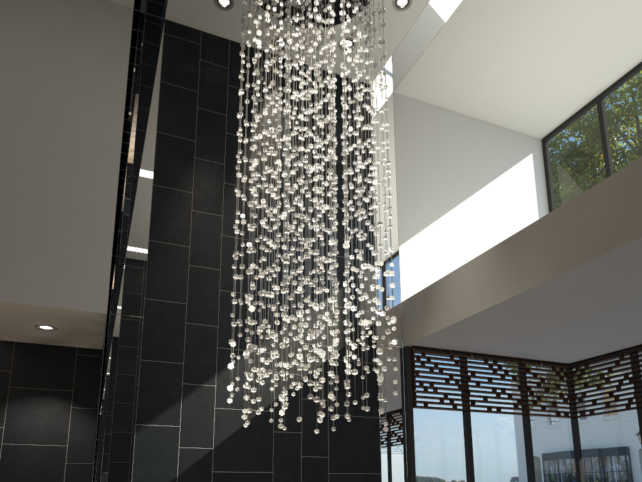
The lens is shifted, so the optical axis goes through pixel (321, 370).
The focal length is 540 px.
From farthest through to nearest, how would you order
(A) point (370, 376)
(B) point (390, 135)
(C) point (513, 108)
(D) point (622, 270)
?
(C) point (513, 108)
(B) point (390, 135)
(A) point (370, 376)
(D) point (622, 270)

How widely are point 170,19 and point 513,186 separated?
440cm

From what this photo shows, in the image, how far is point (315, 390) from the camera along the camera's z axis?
352cm

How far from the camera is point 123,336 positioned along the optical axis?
15.2 feet

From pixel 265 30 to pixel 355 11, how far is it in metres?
0.73

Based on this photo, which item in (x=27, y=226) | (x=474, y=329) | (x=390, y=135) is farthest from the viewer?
(x=390, y=135)

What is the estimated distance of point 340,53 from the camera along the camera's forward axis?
19.2 feet

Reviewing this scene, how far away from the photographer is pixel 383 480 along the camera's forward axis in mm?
5334

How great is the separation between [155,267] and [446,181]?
364 centimetres

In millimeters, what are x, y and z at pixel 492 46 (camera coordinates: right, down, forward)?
(1830, -3463, 5769)

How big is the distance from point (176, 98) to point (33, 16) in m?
1.37

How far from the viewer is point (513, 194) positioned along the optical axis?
6.88 m

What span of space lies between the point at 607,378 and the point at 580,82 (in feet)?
11.3

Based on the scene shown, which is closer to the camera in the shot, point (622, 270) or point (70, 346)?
point (622, 270)

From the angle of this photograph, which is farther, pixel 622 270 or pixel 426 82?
pixel 426 82

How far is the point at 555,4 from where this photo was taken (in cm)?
528

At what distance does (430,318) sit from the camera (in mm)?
5302

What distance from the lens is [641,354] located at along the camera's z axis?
5.63 m

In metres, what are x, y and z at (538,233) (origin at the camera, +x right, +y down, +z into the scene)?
(1.63, -1.03, 4.05)

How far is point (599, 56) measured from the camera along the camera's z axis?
5906 millimetres

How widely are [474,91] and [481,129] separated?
58 centimetres

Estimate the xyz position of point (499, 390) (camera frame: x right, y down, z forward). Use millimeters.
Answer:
(2031, 223, 6134)

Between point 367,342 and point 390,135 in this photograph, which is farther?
point 390,135
